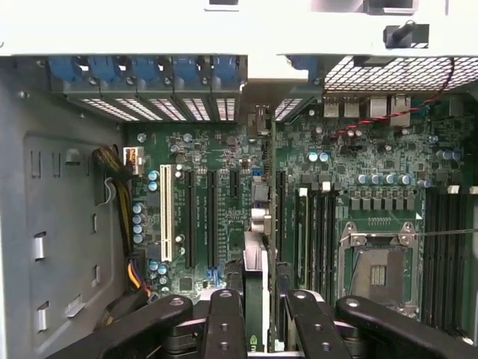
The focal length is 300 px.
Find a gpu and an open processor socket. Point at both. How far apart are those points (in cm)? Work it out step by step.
Gpu: at (255, 269), depth ≈ 13.4 cm
Open processor socket: at (378, 269), depth ≈ 27.6 cm
Difference in the image plane ≈ 13.2 cm
Depth difference = 27.6 - 13.4 = 14.2 cm
Distance = √(difference in the image plane² + depth difference²) = √(13.2² + 14.2²) = 19.4 cm
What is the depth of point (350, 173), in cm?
27.2
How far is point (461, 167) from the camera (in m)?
0.274
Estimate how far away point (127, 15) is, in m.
0.116
